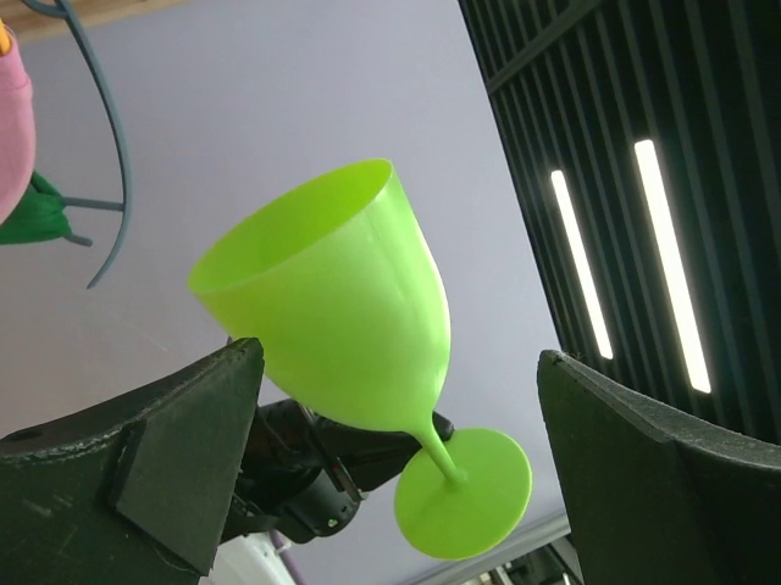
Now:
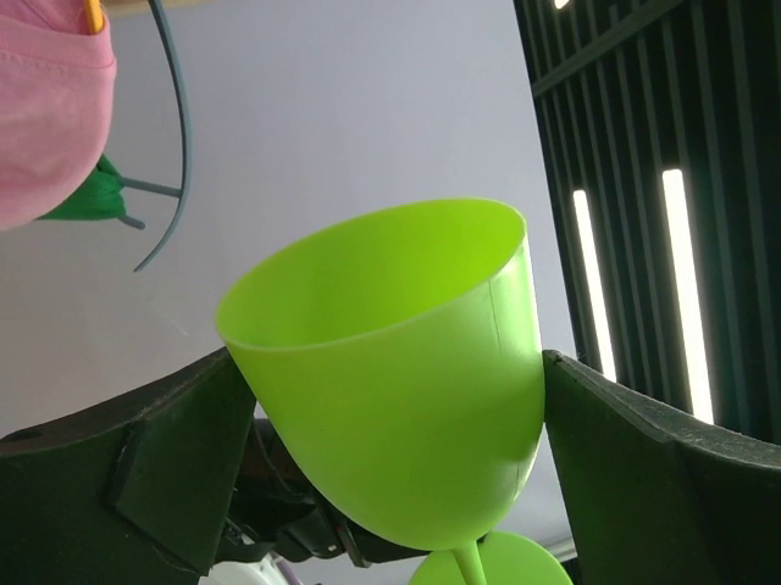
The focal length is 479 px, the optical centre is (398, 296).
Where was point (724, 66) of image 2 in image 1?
[681, 33]
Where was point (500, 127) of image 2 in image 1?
[454, 113]
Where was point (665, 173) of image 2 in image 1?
[637, 145]
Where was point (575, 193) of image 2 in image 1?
[553, 173]
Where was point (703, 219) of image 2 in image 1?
[678, 186]
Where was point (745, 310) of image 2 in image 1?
[727, 271]
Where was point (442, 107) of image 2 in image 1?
[394, 100]
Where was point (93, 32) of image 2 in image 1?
[1, 54]
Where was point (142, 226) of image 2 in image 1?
[89, 243]
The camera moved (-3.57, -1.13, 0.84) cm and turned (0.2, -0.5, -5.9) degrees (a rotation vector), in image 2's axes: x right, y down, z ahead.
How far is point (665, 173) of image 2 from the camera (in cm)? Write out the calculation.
Same point in image 1: (637, 145)
Lens distortion: small
Corrected for the turn = (637, 145) rotated by (-0.2, 0.5, 5.9) degrees = (656, 172)
Disparity in x = 656 - 665 = -9 px, too small to triangulate
Estimated depth ≈ 208.0 cm
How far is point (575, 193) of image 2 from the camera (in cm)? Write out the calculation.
Same point in image 1: (553, 173)
Lens distortion: small
Corrected for the turn = (553, 173) rotated by (-0.2, 0.5, 5.9) degrees = (569, 191)
Disparity in x = 569 - 575 = -6 px, too small to triangulate
Estimated depth ≈ 288.3 cm
